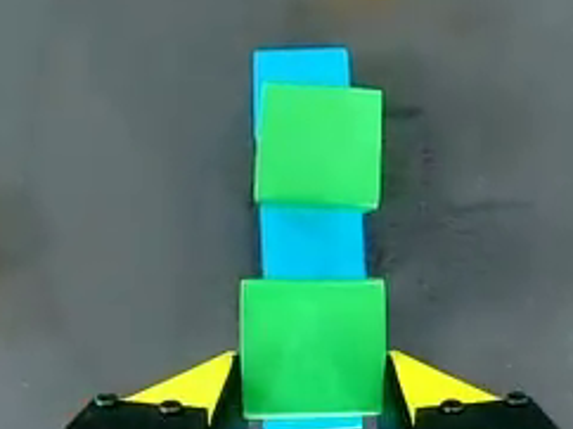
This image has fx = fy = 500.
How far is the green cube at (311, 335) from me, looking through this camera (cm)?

Relative to the camera, the green cube at (311, 335) sits at a depth of 9.9 cm.

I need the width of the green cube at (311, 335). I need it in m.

To grasp the green cube at (311, 335), the gripper must open about 0.030 m.

